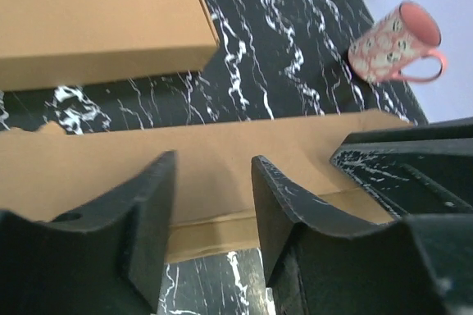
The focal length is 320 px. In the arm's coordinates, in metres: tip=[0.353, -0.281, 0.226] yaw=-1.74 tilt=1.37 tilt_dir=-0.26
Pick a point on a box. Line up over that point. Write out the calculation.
Box: pixel (62, 3)
Where the gripper would land: (197, 175)
Offset right in the picture ~ -0.109 m
Offset up in the picture ~ 0.207 m
Picture right, in the arm's axes = (cos(yaw), sin(yaw)) = (cos(-1.74), sin(-1.74)) = (-0.168, -0.986)
Picture up, in the arm's axes = (-sin(yaw), cos(yaw)) = (0.986, -0.168)
Move = offset right * picture right + offset up * picture up = -0.109 * (-0.168, -0.986) + 0.207 * (0.986, -0.168) = (0.222, 0.073) m
Goal = tip + move = (0.353, -0.281) + (0.222, 0.073) = (0.575, -0.208) m
Distance to move = sqrt(0.222**2 + 0.073**2) = 0.234 m
Lined up already (within 0.02 m)? 0.234 >= 0.02, so no
